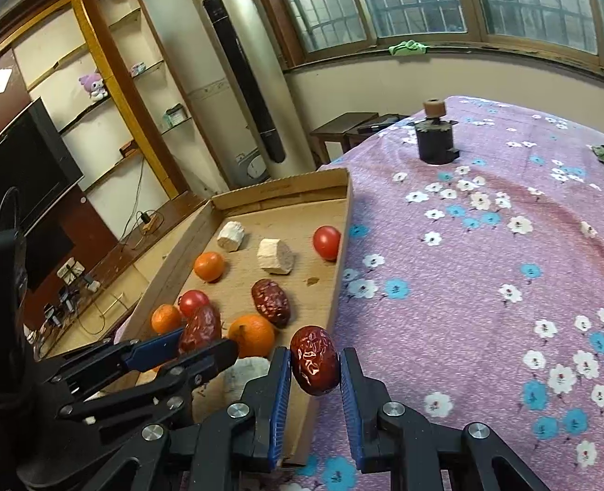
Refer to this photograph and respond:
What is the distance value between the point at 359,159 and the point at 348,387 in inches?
15.47

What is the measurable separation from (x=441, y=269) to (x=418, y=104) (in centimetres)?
143.3

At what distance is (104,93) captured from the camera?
1.350 meters

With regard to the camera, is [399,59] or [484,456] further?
[399,59]

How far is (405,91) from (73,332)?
7.859 feet

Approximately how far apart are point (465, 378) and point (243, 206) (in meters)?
0.339

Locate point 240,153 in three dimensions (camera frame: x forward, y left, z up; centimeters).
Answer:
(216.1, 49.1, 74.4)

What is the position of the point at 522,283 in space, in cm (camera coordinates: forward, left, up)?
(18.9, -18.8, -2.6)

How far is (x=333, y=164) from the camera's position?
17.59 inches

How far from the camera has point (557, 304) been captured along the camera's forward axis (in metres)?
0.160

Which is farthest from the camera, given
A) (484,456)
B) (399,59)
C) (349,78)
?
(349,78)

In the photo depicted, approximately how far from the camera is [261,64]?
1.595 m

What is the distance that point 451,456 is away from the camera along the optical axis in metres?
0.054

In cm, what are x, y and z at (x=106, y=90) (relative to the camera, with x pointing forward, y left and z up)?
(134.8, 128.5, 107.6)

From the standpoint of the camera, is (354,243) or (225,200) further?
(225,200)

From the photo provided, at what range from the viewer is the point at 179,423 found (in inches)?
3.37

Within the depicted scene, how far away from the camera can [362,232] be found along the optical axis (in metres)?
0.305

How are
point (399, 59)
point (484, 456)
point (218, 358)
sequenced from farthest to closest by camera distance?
point (399, 59), point (218, 358), point (484, 456)

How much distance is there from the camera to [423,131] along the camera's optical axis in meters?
0.352

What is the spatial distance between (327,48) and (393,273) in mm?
1948

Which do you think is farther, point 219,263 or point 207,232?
point 207,232

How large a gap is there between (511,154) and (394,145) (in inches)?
7.68

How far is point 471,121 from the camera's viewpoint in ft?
1.528
